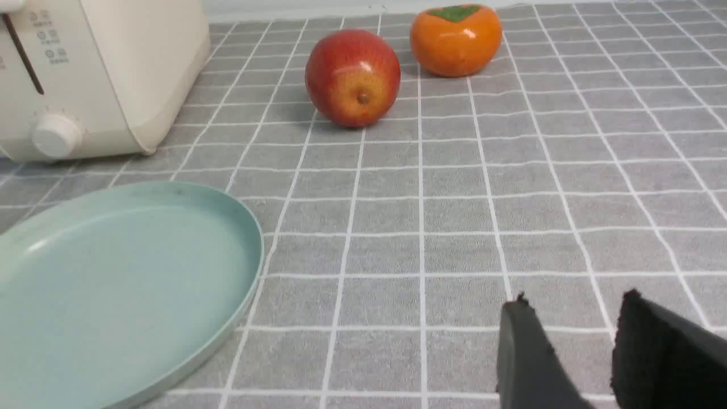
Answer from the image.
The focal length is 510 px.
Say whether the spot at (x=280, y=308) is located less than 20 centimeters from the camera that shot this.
Nope.
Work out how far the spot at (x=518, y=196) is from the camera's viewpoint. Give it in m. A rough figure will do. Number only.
0.36
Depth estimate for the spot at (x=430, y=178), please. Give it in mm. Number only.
386
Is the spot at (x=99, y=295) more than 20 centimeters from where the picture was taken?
Yep.
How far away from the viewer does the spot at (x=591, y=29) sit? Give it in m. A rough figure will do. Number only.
0.59
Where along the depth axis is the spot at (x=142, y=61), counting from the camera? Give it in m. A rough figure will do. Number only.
0.39
